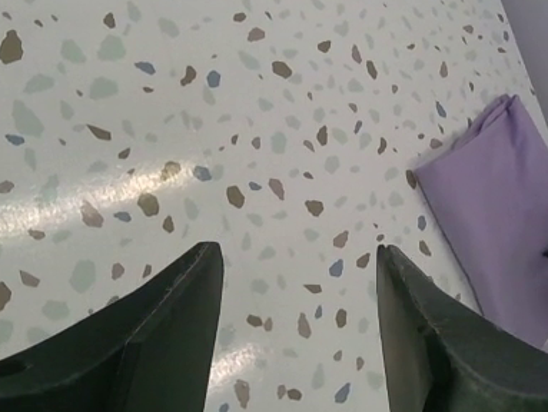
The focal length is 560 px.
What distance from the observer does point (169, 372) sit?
0.099m

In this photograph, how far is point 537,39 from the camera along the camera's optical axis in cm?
73.6

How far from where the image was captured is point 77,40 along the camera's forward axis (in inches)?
15.95

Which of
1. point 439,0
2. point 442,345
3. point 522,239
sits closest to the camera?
point 442,345

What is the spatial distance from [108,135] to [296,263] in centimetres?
18.1

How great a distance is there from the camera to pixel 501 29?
2.306 ft

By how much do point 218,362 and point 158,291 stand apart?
32.6 centimetres

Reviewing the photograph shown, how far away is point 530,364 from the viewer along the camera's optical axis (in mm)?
71

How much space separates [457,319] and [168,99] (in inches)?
14.73

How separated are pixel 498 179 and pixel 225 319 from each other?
35.9cm

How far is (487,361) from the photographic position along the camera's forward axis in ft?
0.241

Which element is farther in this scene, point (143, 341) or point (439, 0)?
point (439, 0)

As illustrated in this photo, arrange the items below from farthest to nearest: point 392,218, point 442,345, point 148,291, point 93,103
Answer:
point 392,218, point 93,103, point 148,291, point 442,345

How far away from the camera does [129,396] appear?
0.079 meters

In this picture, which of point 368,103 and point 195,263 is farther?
point 368,103

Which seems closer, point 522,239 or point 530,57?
point 522,239

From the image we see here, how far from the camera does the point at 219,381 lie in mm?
419

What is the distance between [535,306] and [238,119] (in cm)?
39.3

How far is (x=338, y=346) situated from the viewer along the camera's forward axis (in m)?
0.477

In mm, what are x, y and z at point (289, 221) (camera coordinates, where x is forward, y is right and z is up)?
(475, 14, -12)

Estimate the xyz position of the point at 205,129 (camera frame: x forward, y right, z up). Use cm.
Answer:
(44.7, -5.4, 6.1)

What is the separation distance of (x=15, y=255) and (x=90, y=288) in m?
0.051

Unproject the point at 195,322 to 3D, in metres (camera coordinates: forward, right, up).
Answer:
(0.116, -0.015, -0.023)
